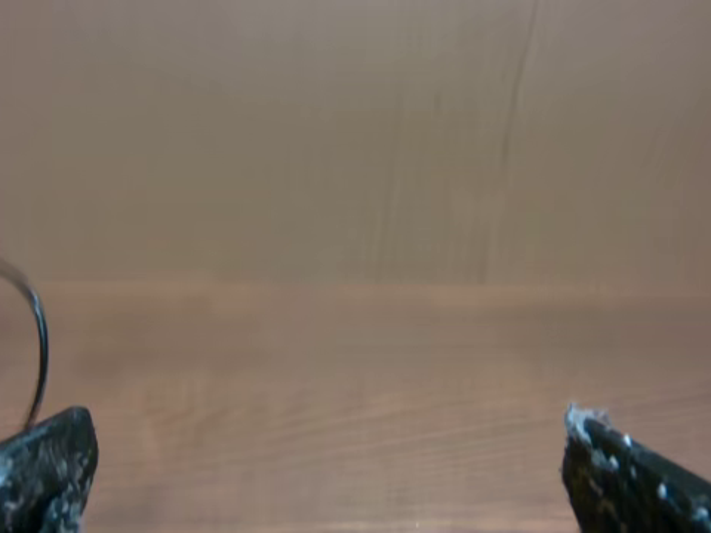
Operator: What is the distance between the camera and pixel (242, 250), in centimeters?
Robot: 62.2 centimeters.
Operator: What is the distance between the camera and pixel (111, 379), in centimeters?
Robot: 41.3 centimeters.
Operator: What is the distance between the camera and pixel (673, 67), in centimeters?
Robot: 61.6 centimeters.
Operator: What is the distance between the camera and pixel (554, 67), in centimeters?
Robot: 59.4 centimeters.
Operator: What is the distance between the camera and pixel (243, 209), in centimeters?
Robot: 60.2 centimeters.
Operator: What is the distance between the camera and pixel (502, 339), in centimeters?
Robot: 52.6 centimeters.
